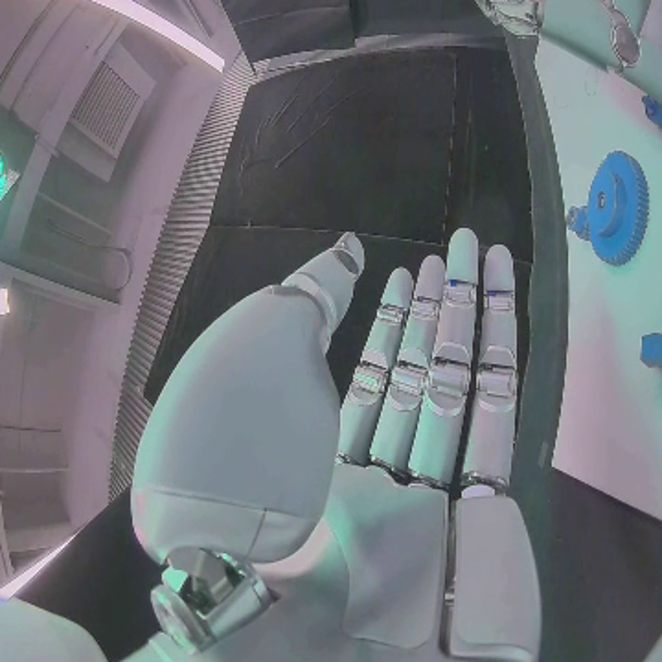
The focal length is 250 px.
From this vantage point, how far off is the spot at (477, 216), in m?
0.628 m.
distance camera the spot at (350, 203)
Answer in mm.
781 mm.
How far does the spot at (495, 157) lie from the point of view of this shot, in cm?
62.0 cm.
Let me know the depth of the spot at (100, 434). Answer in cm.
118.6 cm.
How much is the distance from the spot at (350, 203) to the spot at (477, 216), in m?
0.399 m.
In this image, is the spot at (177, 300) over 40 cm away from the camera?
Yes.
